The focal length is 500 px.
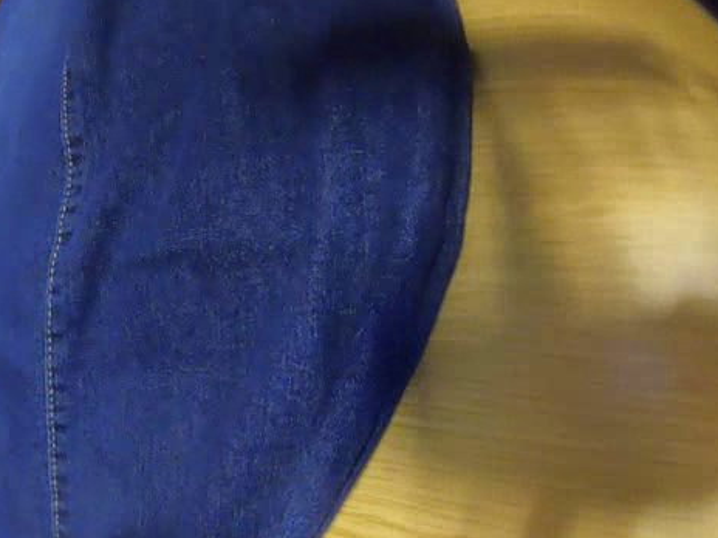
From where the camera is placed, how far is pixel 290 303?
0.136 meters

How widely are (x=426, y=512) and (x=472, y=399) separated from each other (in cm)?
3.4

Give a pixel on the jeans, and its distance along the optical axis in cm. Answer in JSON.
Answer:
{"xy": [195, 285], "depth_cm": 15.4}

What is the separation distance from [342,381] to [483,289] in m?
0.046

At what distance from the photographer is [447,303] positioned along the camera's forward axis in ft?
0.410

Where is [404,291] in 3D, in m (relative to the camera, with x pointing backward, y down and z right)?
(-0.125, 0.006, 0.011)

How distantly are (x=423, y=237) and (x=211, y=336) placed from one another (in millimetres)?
75

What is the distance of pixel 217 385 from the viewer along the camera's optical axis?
5.62 inches

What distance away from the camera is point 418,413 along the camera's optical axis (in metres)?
0.122

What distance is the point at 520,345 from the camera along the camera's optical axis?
0.377 ft

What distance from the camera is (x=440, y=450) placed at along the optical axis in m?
0.117

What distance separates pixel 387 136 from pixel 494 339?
0.063 metres

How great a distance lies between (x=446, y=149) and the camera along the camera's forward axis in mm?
128

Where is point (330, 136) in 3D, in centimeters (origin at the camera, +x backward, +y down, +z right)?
(-14.1, -4.3, -0.5)

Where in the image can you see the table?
[629,285]

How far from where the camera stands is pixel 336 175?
0.137 meters
